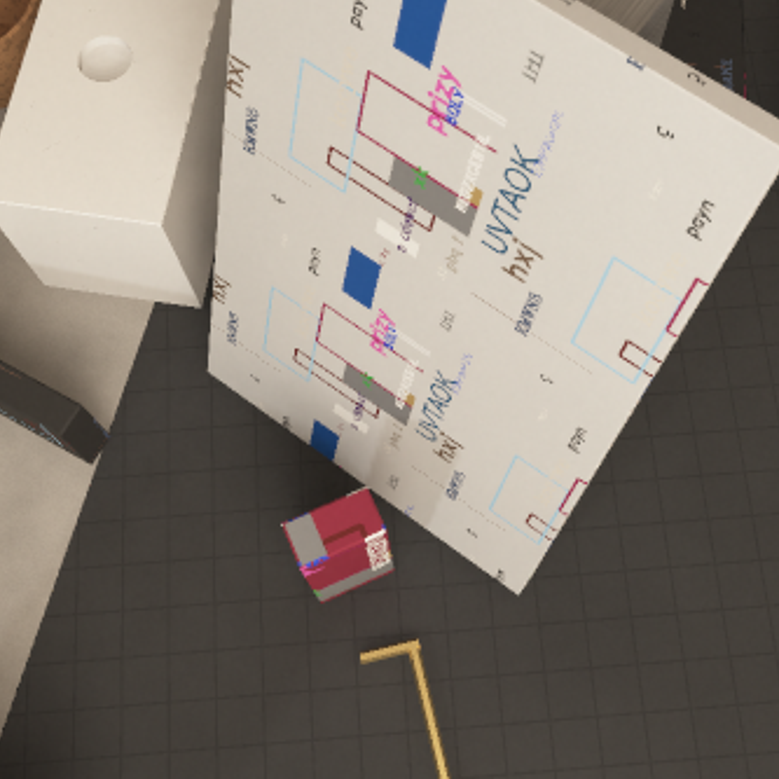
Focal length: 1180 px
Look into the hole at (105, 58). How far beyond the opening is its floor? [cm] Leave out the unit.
0.5
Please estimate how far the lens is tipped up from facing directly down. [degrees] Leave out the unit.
18
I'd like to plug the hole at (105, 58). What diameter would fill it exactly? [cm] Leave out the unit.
1.8
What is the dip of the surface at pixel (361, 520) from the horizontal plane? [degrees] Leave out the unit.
0
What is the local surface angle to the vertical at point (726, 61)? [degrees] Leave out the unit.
90
